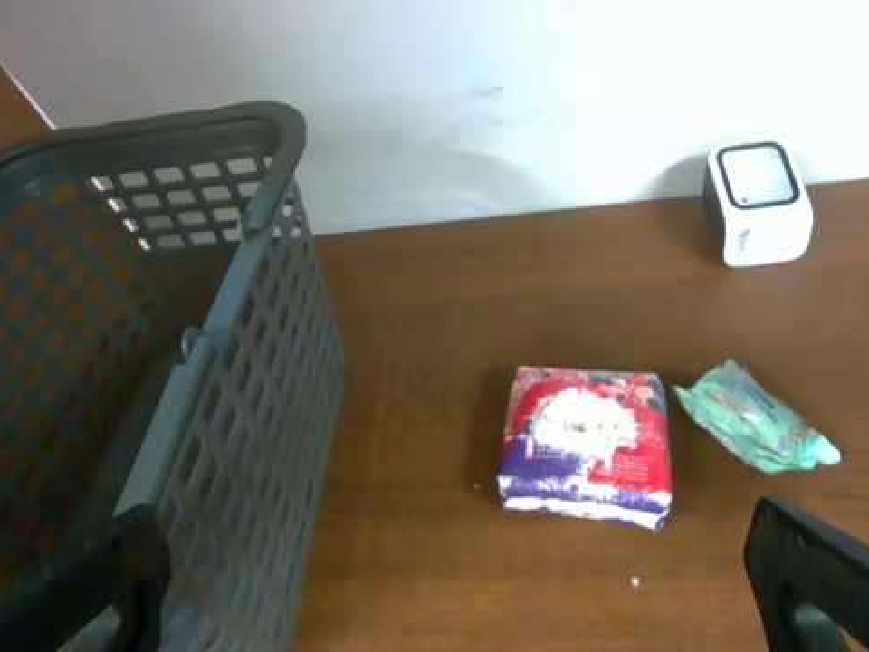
Please work out how wide the food packet seen at 755,426 is. Measure in centimeters. Answer in a sentence.

The real-world width of the food packet seen at 755,426 is close to 5.5 cm.

How far does the camera sit from the food packet seen at 755,426? Measure in centimeters. Answer in a sentence.

Along the camera's viewing axis, the food packet seen at 755,426 is 47.5 cm out.

